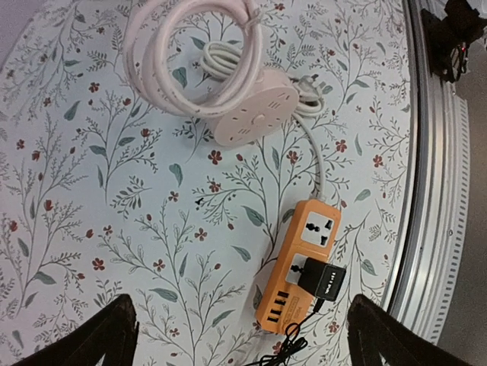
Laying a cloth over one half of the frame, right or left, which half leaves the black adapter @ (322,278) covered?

Right

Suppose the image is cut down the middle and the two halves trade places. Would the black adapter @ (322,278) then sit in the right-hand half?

No

